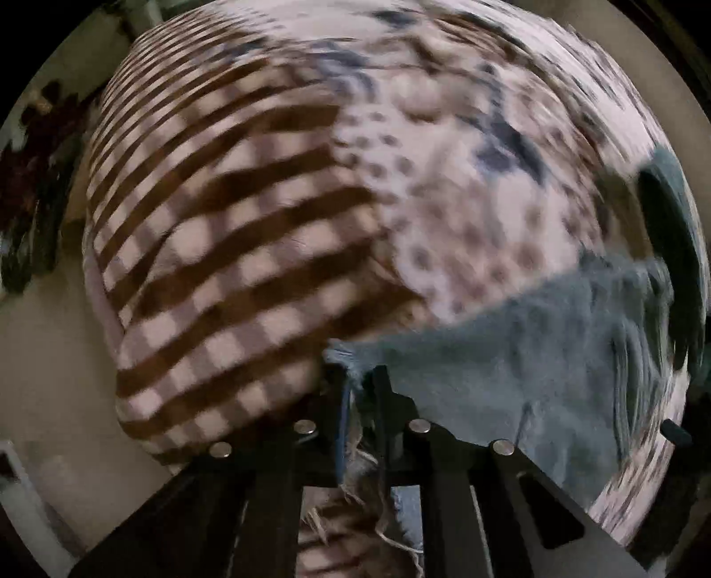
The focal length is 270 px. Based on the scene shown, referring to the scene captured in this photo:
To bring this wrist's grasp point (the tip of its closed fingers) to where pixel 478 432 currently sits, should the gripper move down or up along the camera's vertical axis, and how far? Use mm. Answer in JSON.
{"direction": "down", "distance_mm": 54}

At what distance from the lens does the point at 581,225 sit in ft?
0.686

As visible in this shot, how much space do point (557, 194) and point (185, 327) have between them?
1.086 ft

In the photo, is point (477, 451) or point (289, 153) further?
point (289, 153)

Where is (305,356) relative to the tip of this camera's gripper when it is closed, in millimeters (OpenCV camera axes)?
(-29, -4, 20)

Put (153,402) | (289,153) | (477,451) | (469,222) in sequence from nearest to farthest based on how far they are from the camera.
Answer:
(477,451) < (153,402) < (289,153) < (469,222)

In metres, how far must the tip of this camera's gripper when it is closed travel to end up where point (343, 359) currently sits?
0.020

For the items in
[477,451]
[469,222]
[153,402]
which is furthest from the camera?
[469,222]

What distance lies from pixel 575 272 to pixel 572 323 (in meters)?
0.054

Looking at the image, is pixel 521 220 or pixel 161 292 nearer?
pixel 161 292

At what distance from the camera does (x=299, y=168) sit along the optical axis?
160 mm

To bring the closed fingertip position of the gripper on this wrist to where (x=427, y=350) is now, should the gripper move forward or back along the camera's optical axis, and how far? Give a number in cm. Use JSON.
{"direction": "forward", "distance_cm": 3.1}

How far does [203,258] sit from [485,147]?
236 mm

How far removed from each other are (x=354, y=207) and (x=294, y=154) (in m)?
0.055

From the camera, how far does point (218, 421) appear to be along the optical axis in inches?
5.38

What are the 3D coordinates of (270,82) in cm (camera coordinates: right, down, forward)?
(-7.3, -18.3, 16.4)

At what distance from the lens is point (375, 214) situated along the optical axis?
0.170m

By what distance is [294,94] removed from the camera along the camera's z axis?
0.165 m

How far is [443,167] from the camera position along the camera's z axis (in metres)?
0.183

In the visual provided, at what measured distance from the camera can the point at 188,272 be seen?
0.450 feet

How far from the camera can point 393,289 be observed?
167 millimetres

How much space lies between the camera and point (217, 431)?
13.6cm

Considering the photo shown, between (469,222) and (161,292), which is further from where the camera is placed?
(469,222)

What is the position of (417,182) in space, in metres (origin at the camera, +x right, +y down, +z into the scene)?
(0.042, -0.085, 0.178)

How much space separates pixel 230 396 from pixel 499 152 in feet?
0.930

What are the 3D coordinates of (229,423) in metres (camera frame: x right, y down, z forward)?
(-0.077, 0.073, 0.138)

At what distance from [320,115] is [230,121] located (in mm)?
69
